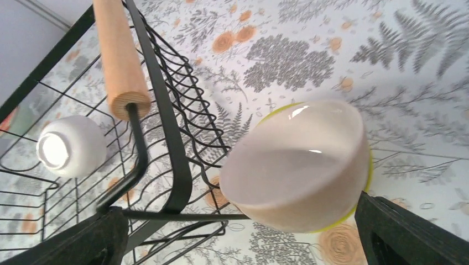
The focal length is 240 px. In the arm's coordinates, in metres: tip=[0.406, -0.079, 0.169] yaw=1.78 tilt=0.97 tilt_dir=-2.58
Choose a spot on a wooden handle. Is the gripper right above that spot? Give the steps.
Wooden handle: pixel (124, 78)
Spot straight below the gripper: (293, 229)
Offset right in the image ≈ -0.036 m
Offset up in the image ≈ 0.057 m
Image right, in the arm's axes = (cos(yaw), sin(yaw)) = (cos(1.78), sin(1.78)) = (-0.208, 0.978)
Image up, in the arm's axes = (-sin(yaw), cos(yaw)) = (-0.978, -0.208)
Move = offset right × image right + offset up × image up = -0.036 × (-0.208, 0.978) + 0.057 × (-0.978, -0.208) = (-0.048, -0.047) m
New position = tip + move = (0.406, -0.079) + (-0.048, -0.047) = (0.358, -0.126) m
Distance to move = √((-0.048)² + (-0.047)²) = 0.067 m
Lined up (within 0.02 m)? 0.067 ≥ 0.02, so no
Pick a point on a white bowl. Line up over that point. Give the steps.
White bowl: pixel (293, 174)
Spot straight below the gripper: (293, 229)
Offset right in the image ≈ -0.003 m
Offset up in the image ≈ 0.045 m
Image right, in the arm's axes = (cos(yaw), sin(yaw)) = (cos(1.78), sin(1.78)) = (-0.208, 0.978)
Image up, in the arm's axes = (-sin(yaw), cos(yaw)) = (-0.978, -0.208)
Move = offset right × image right + offset up × image up = -0.003 × (-0.208, 0.978) + 0.045 × (-0.978, -0.208) = (-0.043, -0.012) m
New position = tip + move = (0.406, -0.079) + (-0.043, -0.012) = (0.363, -0.091) m
Distance to move = √((-0.043)² + (-0.012)²) = 0.045 m
Already lined up (within 0.02 m)? 0.045 ≥ 0.02, so no
